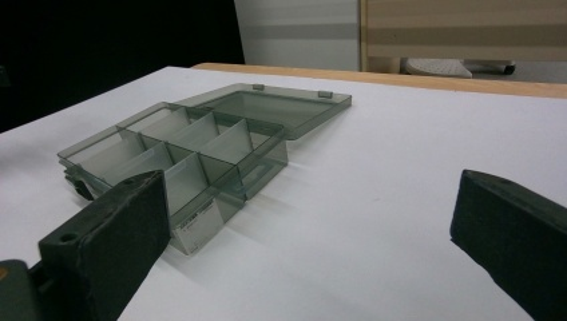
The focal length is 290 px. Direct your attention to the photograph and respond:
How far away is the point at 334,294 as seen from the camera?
167mm

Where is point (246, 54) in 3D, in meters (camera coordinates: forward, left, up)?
(1.653, 0.203, 0.611)

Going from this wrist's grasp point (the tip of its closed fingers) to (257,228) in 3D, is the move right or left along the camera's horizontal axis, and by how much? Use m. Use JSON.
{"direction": "left", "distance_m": 0.028}

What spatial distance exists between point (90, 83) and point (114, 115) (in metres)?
0.677

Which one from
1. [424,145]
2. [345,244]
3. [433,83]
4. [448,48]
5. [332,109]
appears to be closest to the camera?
[345,244]

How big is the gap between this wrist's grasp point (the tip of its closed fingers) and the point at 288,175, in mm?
155

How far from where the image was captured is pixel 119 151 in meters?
0.289

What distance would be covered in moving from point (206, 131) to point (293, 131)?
0.323 ft

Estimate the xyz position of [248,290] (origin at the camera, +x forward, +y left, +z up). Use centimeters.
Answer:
(17.7, 2.1, -7.9)

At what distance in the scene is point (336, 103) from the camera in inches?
14.36

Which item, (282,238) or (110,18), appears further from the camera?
(110,18)

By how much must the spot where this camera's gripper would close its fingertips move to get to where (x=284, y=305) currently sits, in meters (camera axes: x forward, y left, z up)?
(0.053, 0.008, -0.074)

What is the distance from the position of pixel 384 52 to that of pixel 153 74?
1.091 meters

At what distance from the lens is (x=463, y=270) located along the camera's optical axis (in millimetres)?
163

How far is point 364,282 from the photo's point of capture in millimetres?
170

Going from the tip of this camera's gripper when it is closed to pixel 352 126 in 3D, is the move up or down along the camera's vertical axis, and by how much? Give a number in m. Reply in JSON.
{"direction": "up", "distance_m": 0.047}

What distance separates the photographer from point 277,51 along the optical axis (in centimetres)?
157.8

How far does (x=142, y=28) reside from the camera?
42.74 inches

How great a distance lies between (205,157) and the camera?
0.240 metres

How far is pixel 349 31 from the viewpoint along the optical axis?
1.385 meters

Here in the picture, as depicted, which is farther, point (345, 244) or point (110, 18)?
point (110, 18)

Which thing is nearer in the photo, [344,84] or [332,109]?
[332,109]

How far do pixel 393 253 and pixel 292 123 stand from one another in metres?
0.199

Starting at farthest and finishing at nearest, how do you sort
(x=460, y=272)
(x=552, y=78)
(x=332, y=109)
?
(x=552, y=78) → (x=332, y=109) → (x=460, y=272)

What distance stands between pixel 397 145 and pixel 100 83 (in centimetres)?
108.5

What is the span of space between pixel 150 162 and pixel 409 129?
25.5 cm

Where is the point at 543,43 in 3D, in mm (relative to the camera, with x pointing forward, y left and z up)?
(972, -880, 397)
